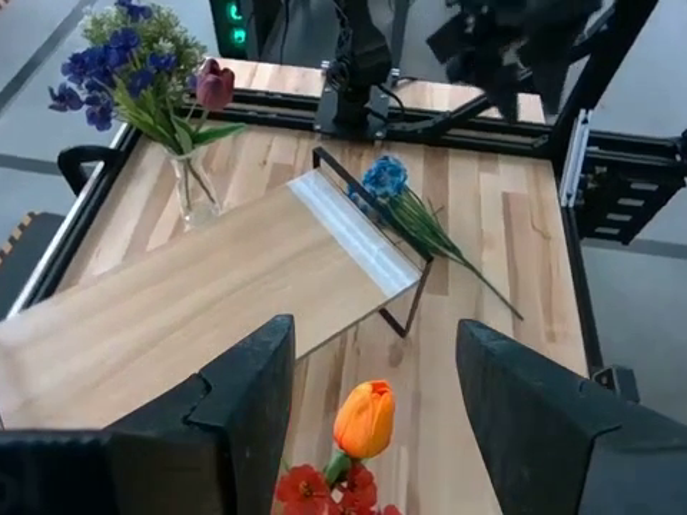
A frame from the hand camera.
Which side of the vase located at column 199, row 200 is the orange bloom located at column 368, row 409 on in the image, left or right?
right
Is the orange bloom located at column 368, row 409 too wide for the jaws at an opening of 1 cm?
yes
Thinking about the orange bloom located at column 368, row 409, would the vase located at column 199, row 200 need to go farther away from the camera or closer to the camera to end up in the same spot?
closer
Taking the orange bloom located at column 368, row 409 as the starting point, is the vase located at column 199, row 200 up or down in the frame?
up
